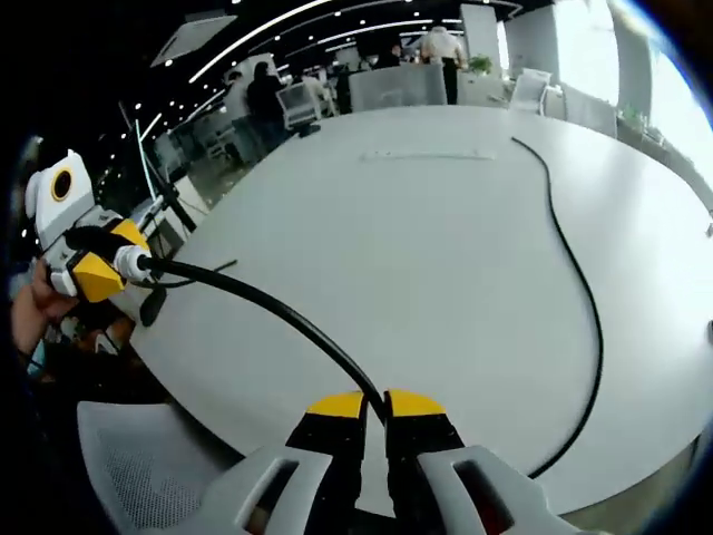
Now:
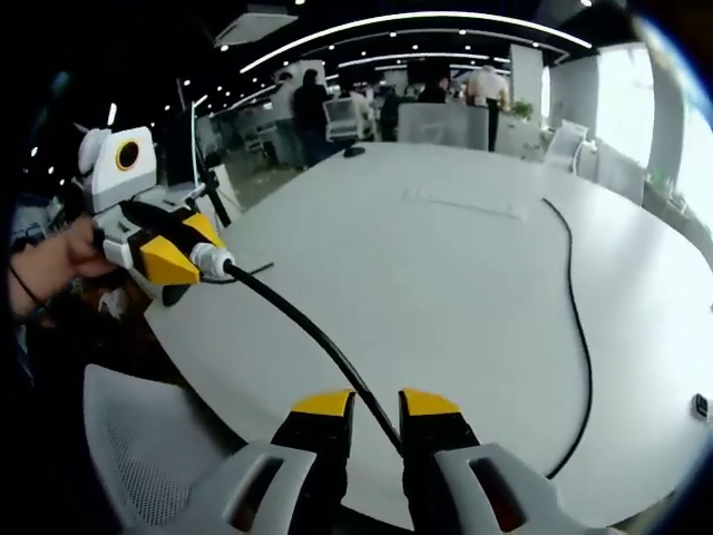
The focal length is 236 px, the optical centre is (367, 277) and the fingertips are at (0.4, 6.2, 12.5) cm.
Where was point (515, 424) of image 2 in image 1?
[522, 384]
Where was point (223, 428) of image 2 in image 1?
[218, 443]
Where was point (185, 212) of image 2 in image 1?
[116, 222]
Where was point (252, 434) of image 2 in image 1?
[248, 447]
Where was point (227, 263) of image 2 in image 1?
[141, 259]
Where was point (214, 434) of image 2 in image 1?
[210, 449]
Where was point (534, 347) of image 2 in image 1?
[527, 292]
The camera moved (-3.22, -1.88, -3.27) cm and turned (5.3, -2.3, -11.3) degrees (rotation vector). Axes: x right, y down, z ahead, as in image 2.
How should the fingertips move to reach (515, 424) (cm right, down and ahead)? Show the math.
Same point in image 1: (522, 384)
Lens distortion: too large to triangulate
Depth: about 17.9 cm
Right of the camera: about 15.8 cm
Down from the camera: about 15.7 cm
Offset = (right, down, depth) - fingertips = (15.8, 15.7, 17.9) - (0.4, 6.2, 12.5) = (15.4, 9.5, 5.4) cm
If I closed now, would that point be between the fingertips? no
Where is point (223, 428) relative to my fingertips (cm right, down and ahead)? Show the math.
Same point in image 1: (218, 443)
Lens distortion: too large to triangulate
Depth: about 21.9 cm
Right of the camera: about -18.8 cm
Down from the camera: about 19.8 cm
Offset = (right, down, depth) - fingertips = (-18.8, 19.8, 21.9) - (0.4, 6.2, 12.5) = (-19.2, 13.6, 9.4) cm
If I closed now, would that point be between the fingertips? no
